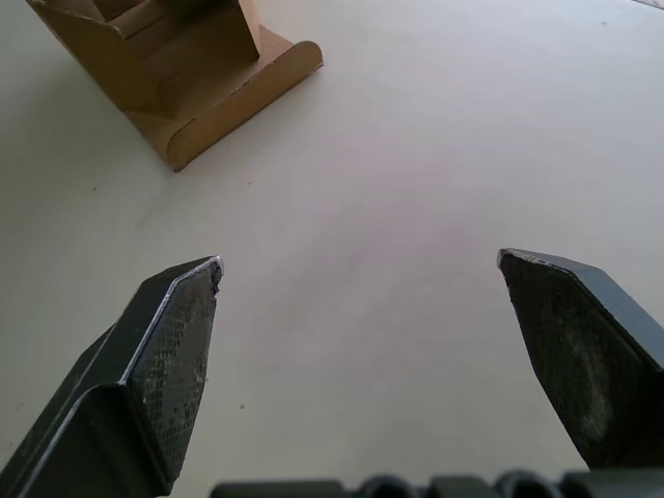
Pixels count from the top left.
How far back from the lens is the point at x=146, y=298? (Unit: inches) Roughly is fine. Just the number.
3
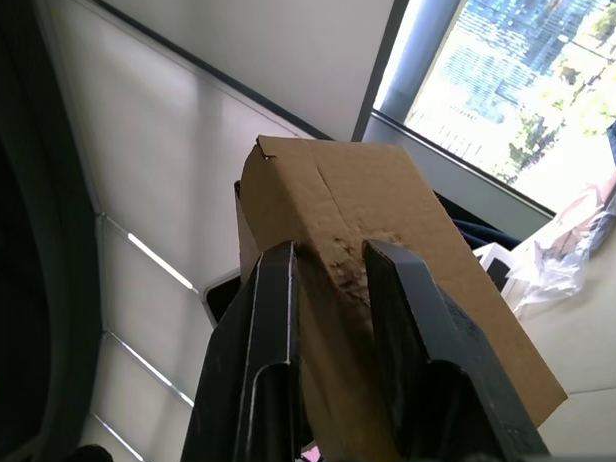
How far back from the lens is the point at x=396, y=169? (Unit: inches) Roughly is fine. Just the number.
6
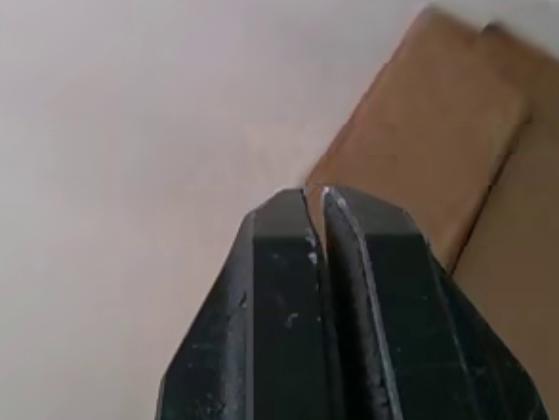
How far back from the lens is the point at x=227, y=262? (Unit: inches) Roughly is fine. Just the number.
3
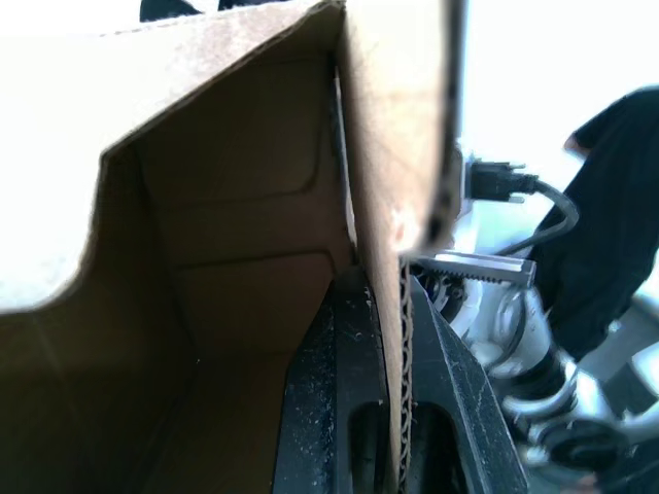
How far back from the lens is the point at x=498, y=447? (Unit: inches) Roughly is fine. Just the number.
2
